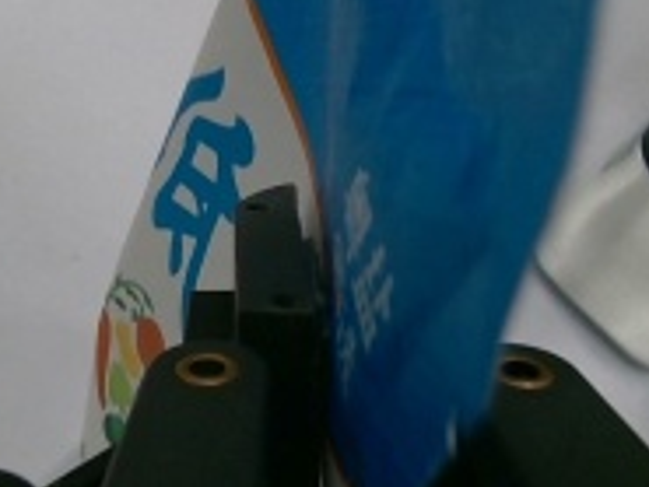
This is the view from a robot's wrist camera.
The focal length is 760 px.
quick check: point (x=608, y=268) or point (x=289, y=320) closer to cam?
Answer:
Point (x=289, y=320)
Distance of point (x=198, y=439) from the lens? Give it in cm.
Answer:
Roughly 6.5 centimetres
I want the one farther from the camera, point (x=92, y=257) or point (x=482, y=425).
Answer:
Point (x=92, y=257)
